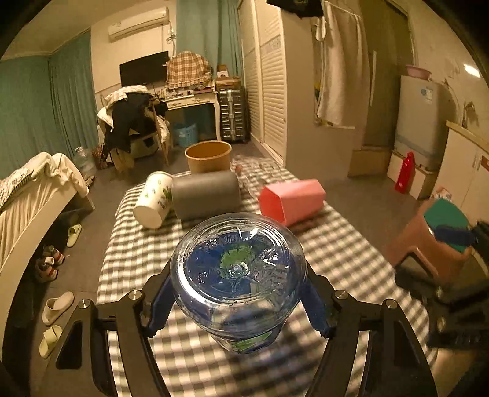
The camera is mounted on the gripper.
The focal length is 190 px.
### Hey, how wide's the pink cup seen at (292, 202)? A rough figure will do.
6 cm

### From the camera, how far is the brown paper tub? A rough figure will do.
30 cm

